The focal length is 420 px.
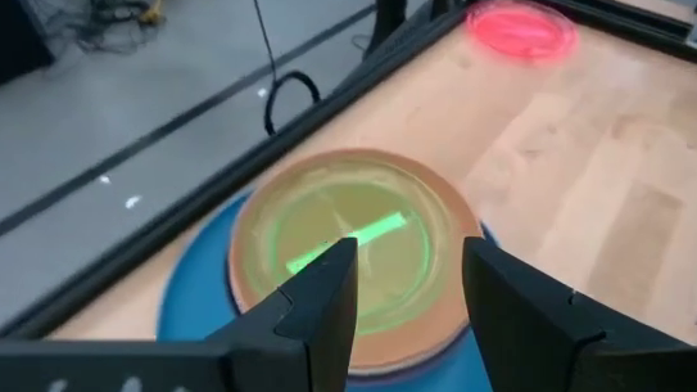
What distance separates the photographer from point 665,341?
0.183 feet

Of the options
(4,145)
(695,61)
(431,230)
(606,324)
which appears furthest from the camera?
(4,145)

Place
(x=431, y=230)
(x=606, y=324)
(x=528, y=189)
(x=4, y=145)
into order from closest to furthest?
1. (x=606, y=324)
2. (x=431, y=230)
3. (x=528, y=189)
4. (x=4, y=145)

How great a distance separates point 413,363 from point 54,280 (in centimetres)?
140.9

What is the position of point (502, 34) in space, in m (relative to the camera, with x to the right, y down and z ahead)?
(0.222, -0.233, 0.581)

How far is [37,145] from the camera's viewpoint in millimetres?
1681

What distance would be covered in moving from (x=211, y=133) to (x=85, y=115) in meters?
0.565

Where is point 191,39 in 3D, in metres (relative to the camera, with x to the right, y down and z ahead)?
(-0.799, -0.803, 2.158)

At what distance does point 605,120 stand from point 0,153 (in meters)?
2.023

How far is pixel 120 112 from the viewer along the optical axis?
1.799 m

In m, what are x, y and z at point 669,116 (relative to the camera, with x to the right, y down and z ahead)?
(0.391, -0.097, 0.479)

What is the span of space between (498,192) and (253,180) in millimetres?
243

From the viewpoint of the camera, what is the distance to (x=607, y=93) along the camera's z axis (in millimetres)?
507

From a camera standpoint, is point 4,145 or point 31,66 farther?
point 31,66

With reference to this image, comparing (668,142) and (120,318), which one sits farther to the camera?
(668,142)

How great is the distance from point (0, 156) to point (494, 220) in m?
1.941

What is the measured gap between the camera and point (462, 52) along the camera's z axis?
0.562 metres

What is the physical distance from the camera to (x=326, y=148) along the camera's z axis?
0.446 meters

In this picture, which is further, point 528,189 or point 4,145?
point 4,145

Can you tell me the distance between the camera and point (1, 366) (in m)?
0.036

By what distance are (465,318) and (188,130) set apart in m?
1.659

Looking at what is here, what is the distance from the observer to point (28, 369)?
36 mm

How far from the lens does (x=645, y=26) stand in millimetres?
583
